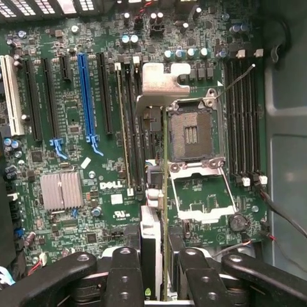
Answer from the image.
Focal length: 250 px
**how about the empty CPU socket seen at (190, 131), is it farther than 5 inches from the camera
Yes or no?**
yes

**How far does the camera sit from the motherboard seen at (107, 161)? Roughly is fine.**
12 inches

**How far away from the viewer does pixel (60, 183) sit? Roughly is fine.**
11 inches

**How much distance separates the camera from pixel (132, 126)? Roughly is fine.**
11 inches

**Could you estimate how far pixel (69, 68) is from the camera? Roughly is fine.**
11 inches

**Can you tell how far pixel (72, 237) is from the camera? Roughly is fine.**
12 inches

